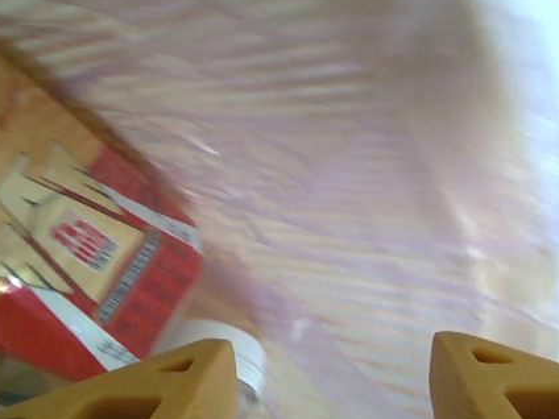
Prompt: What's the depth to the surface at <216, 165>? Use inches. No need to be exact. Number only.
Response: 5

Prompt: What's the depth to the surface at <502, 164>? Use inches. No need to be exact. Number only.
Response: 4

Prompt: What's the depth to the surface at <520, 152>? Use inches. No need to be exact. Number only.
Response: 4

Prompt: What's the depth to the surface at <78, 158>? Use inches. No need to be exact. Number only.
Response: 5

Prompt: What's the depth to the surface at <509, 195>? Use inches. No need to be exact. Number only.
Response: 4

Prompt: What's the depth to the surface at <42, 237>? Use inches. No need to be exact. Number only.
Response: 5

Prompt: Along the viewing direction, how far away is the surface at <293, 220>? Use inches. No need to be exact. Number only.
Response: 6

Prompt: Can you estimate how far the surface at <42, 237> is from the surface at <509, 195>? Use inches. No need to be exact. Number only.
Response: 4

